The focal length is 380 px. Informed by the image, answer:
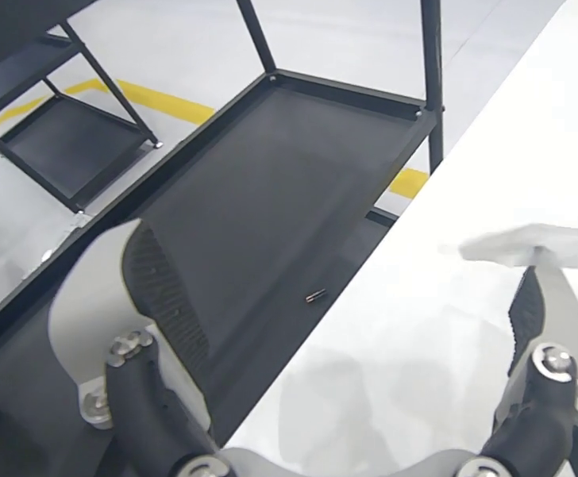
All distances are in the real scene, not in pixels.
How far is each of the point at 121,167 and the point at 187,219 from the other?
93.2 centimetres

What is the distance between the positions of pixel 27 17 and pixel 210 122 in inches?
21.48

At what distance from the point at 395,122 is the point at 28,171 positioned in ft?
3.579

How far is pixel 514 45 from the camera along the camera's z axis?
1.236m

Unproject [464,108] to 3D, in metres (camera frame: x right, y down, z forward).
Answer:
(0.550, -0.413, 1.128)

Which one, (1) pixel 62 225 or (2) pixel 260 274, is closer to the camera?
(2) pixel 260 274

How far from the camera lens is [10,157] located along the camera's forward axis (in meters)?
1.118

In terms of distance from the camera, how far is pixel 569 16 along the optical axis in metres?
0.280

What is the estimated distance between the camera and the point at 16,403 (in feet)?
1.647

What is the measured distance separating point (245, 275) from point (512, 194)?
0.354m

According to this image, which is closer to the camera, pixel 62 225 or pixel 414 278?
pixel 414 278

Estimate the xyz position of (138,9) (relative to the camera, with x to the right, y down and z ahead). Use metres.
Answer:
(-0.925, -1.406, 2.393)

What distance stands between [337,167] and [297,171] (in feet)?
0.211

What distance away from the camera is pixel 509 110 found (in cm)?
24.5

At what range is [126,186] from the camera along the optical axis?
1376 mm

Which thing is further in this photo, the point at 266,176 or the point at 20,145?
the point at 20,145

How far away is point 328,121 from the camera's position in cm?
63.6

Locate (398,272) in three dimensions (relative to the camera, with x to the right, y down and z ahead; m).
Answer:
(0.061, 0.019, 0.205)

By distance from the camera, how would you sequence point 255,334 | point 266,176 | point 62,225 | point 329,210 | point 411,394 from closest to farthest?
point 411,394
point 255,334
point 329,210
point 266,176
point 62,225

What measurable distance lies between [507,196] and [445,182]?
38 millimetres

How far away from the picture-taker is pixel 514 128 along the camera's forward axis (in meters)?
0.235

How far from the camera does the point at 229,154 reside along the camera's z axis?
2.203ft

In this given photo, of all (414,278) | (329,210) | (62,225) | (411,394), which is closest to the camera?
(411,394)
